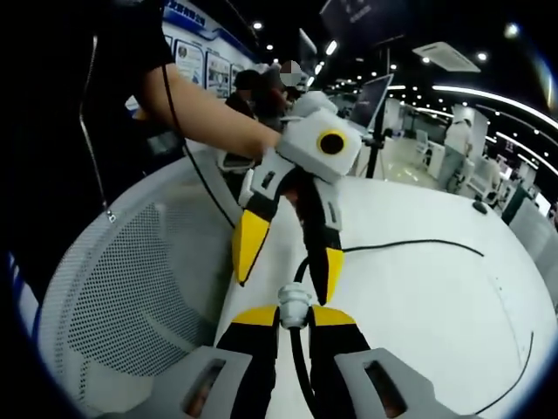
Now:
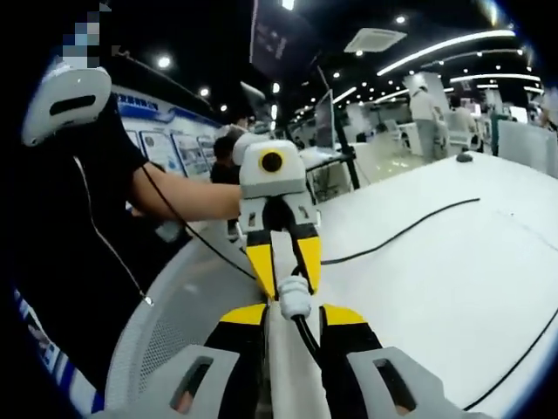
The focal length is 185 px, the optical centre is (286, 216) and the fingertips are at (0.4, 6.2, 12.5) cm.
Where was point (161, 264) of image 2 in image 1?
[138, 173]
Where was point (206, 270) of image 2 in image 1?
[183, 194]
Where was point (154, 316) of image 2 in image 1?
[112, 233]
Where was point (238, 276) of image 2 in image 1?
[214, 211]
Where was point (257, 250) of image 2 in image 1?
[256, 220]
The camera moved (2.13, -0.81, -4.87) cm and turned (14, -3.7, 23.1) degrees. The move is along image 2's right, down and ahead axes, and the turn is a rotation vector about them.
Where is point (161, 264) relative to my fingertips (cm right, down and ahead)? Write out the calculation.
Match in image 1: (138, 173)
Lens distortion: too large to triangulate
Depth ≈ 24.7 cm
Right of the camera ≈ -20.5 cm
Down from the camera ≈ 7.8 cm
Offset = (right, down, depth) − fingertips = (-20.5, 7.8, 24.7) − (0.4, 6.2, 12.5) = (-20.9, 1.6, 12.2) cm
Would the fingertips close on that exact spot? no
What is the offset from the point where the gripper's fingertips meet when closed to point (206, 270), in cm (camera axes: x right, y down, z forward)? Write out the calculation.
Match in image 1: (183, 194)
Lens distortion: too large to triangulate
Depth ≈ 30.1 cm
Right of the camera ≈ -14.4 cm
Down from the camera ≈ 9.6 cm
Offset = (right, down, depth) − fingertips = (-14.4, 9.6, 30.1) − (0.4, 6.2, 12.5) = (-14.8, 3.4, 17.6) cm
Would the fingertips close on that exact spot? no
